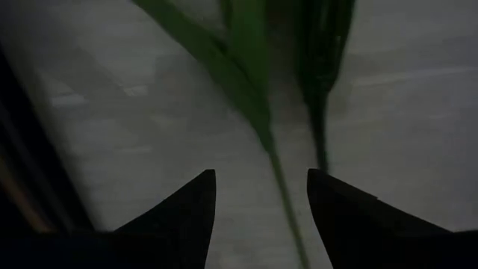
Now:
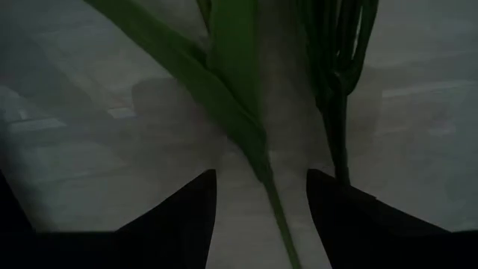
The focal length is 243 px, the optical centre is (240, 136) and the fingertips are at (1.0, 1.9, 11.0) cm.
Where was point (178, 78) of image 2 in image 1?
[201, 62]
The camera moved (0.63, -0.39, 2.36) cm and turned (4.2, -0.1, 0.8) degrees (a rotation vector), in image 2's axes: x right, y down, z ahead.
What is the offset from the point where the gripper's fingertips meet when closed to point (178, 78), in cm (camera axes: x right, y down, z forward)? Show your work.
Match in image 1: (201, 62)
Lens distortion: small
Without the rotation = (201, 62) rotated by (-4.2, 0.1, -0.8) degrees = (201, 82)
Parallax in x = 201 − 178 = 23 px
Pixels from centre = 201 − 240 = -39 px
Depth = (focal length × move right − pixels from centre × move ahead) ÷ parallax = (243 × 0.63 − (-39) × 2.36) ÷ 23 = (153.09 − (-92.04)) ÷ 23 = 245.13 ÷ 23 = 10.7 cm
Right of the camera = (x − centre x) × depth ÷ focal length = (178 − 240) × 10.7 ÷ 243 = -2.7 cm
Down from the camera = (y − centre y) × depth ÷ focal length = (78 − 136) × 10.7 ÷ 243 = -2.6 cm
From the fingertips = (right, down, depth) − fingertips = (-2.7, -2.6, 10.7) − (1.0, 1.9, 11.0) = (-3.7, -4.5, -0.3) cm
Between the fingers? no
